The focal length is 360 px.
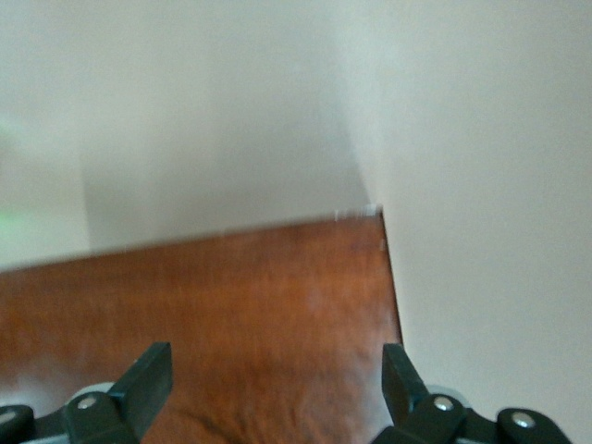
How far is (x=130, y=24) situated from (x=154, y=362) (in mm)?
552

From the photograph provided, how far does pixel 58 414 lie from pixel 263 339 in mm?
154

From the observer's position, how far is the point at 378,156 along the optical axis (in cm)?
44.8

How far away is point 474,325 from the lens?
0.420 metres

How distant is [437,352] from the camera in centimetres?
42.7

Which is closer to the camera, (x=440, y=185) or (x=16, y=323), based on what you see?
(x=16, y=323)

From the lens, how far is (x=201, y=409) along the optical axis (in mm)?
257

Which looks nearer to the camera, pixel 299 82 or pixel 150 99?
pixel 299 82

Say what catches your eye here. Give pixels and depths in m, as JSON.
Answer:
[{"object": "glossy reddish-brown wooden box", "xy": [232, 305], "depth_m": 0.255}]

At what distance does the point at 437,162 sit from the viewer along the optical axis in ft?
1.426

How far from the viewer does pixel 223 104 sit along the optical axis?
48.8 cm

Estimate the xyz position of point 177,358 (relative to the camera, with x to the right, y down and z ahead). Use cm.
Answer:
(-8.9, 9.7, 26.2)

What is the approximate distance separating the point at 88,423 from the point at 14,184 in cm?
60.3

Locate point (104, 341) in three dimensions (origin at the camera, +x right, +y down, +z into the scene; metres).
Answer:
(-0.150, 0.089, 0.273)

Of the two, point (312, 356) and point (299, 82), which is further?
point (299, 82)

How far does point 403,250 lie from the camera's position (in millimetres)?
438

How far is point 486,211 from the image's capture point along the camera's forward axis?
1.385 feet

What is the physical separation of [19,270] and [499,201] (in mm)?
487
